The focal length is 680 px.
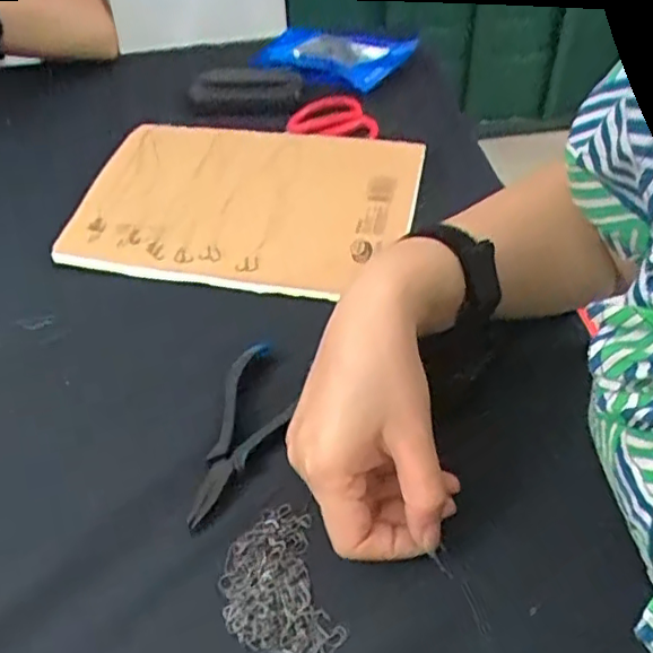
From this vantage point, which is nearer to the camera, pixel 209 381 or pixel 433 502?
pixel 433 502

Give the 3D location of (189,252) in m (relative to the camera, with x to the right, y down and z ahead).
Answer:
(-0.102, -0.055, 0.506)

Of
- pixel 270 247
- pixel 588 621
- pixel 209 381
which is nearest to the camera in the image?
pixel 588 621

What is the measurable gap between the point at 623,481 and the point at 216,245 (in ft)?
1.066

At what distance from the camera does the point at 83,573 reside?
35.5cm

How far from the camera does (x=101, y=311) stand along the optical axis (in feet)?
1.597

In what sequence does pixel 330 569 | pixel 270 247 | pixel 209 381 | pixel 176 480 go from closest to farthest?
pixel 330 569, pixel 176 480, pixel 209 381, pixel 270 247

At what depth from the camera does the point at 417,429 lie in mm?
319

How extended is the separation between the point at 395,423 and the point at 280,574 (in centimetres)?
9.9

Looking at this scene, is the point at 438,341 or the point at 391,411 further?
the point at 438,341

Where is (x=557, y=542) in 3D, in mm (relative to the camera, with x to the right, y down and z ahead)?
(115, 107, 339)

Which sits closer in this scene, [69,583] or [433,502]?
[433,502]

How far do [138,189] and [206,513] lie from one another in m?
0.294

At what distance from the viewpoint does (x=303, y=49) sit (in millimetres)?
676

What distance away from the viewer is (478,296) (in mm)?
377

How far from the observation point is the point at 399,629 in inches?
12.72

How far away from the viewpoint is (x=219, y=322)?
18.70 inches

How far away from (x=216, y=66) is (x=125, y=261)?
0.934 ft

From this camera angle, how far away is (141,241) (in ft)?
1.703

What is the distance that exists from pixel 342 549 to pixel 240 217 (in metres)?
0.288

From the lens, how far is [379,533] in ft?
1.083

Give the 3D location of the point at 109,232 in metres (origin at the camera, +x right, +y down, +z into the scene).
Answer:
(-0.167, -0.073, 0.525)
